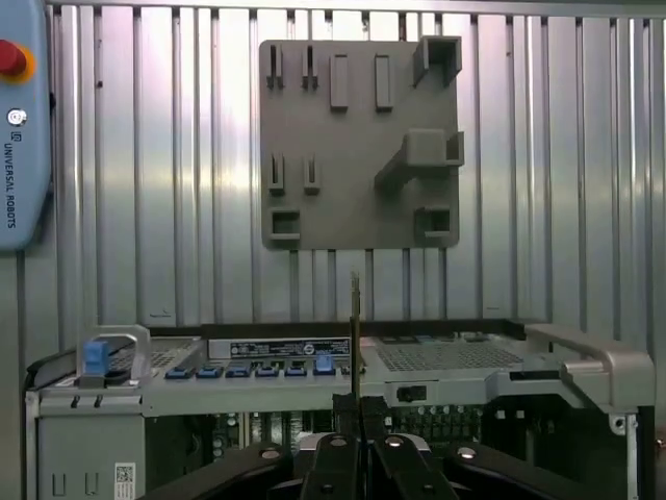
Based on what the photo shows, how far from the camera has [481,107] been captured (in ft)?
1.462

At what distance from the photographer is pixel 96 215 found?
1.380ft

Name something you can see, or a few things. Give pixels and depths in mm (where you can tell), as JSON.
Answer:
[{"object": "blue pendant", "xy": [21, 156], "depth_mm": 383}, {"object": "red button", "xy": [11, 57]}]

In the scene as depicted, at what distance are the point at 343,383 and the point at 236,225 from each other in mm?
226

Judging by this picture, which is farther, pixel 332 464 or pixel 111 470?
pixel 111 470

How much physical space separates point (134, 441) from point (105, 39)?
39.3cm

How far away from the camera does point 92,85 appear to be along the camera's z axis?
1.377 ft

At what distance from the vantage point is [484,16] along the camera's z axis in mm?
446

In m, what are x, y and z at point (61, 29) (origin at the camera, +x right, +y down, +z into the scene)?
(-0.278, -0.233, 0.420)

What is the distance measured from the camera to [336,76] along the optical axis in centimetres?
41.9

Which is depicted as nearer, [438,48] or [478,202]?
[438,48]

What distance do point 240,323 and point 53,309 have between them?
0.191 metres

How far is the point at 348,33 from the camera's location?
0.437 m

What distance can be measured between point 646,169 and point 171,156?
52.2cm

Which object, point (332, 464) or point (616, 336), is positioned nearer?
point (332, 464)

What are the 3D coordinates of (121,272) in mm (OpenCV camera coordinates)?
(-216, 17, 422)

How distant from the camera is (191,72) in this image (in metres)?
0.428

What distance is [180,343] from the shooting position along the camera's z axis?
392 mm
